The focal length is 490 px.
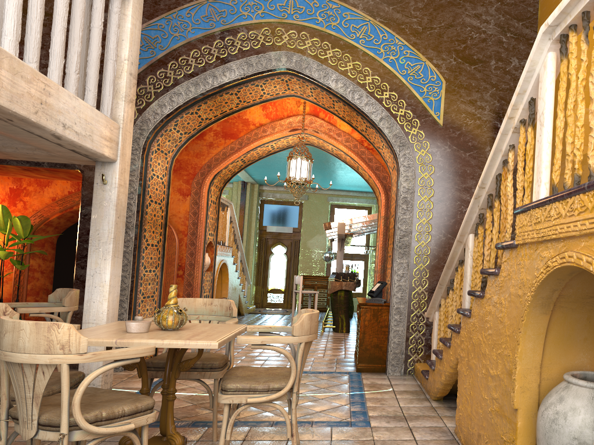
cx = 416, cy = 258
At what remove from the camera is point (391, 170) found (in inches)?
324

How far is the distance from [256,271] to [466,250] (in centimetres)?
1440

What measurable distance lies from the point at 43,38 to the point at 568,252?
309 inches

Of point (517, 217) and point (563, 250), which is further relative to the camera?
point (517, 217)

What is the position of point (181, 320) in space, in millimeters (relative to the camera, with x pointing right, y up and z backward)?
(-1716, -458, -3627)

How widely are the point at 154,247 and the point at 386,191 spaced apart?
15.4 ft

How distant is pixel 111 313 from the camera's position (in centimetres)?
492

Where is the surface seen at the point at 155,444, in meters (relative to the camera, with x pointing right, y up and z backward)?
(-1.95, -1.41, -3.74)

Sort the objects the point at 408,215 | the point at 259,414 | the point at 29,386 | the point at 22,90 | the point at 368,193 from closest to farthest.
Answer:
the point at 29,386 < the point at 22,90 < the point at 259,414 < the point at 408,215 < the point at 368,193

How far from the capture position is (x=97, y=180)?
4833 mm

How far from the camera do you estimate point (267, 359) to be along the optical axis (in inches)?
318

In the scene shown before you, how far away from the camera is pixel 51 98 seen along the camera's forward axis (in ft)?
12.3

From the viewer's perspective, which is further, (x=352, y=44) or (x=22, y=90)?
(x=352, y=44)

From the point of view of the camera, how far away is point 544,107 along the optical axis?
315cm

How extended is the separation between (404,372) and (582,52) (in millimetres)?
5535

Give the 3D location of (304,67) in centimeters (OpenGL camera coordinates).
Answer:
(-167, 276, -716)

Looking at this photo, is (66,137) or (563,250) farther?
(66,137)

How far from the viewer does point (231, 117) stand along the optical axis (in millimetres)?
10093

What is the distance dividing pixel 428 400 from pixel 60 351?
4080 millimetres

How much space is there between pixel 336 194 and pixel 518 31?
37.4 feet

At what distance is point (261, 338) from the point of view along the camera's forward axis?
3496 millimetres

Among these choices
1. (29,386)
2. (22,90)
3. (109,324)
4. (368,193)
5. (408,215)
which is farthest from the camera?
(368,193)

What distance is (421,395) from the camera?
20.1ft
